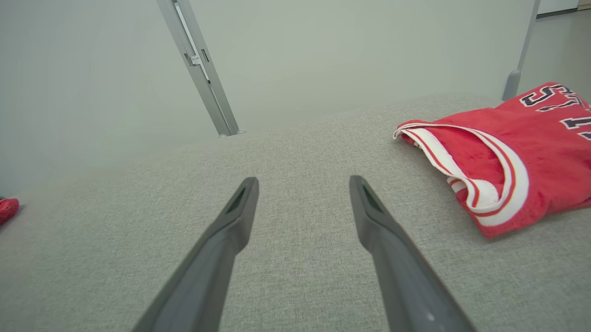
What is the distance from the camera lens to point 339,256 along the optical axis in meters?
0.184

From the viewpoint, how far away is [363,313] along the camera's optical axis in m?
0.150

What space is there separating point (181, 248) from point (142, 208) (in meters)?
0.109

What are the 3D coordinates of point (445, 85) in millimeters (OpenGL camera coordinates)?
(494, 260, -728)

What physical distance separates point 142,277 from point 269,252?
0.397 ft

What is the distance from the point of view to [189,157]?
39.1 centimetres

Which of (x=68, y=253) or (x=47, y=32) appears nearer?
(x=68, y=253)

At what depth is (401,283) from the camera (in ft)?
0.206

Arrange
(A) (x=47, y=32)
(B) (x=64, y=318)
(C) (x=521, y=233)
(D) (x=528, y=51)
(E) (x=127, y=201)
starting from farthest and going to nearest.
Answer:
1. (D) (x=528, y=51)
2. (A) (x=47, y=32)
3. (E) (x=127, y=201)
4. (B) (x=64, y=318)
5. (C) (x=521, y=233)

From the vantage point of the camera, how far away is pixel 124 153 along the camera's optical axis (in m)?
0.803

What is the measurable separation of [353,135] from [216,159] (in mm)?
212

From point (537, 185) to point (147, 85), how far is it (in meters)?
0.856

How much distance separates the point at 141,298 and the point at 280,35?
65.0 cm

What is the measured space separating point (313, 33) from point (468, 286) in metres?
0.658

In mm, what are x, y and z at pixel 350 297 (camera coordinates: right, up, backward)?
(40, -94, -159)

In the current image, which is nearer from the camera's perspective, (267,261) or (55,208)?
(267,261)

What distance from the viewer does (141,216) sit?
0.277 m

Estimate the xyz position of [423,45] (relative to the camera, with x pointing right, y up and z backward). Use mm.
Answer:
(382, 352, -658)

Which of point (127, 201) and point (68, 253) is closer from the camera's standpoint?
point (68, 253)

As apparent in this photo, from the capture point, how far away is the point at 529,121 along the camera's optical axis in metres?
0.219

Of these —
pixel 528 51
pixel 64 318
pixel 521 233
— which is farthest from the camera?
pixel 528 51

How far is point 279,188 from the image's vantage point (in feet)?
0.867

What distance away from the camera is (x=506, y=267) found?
15.3cm
